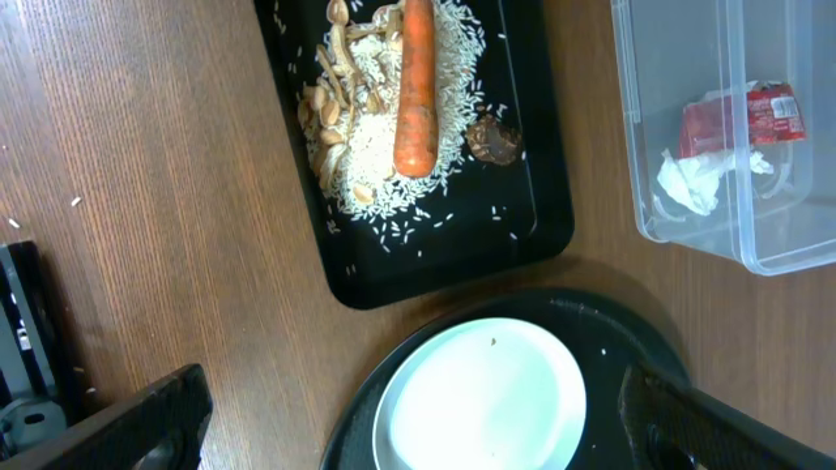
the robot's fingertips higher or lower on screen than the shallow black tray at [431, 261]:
lower
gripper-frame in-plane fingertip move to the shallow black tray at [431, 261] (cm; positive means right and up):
[1, -9]
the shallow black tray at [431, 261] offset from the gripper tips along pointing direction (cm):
22
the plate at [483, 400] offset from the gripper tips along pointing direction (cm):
20
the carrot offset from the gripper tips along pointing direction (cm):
22
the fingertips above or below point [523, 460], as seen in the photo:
above
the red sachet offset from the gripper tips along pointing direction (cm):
30
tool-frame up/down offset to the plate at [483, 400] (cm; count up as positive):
-22
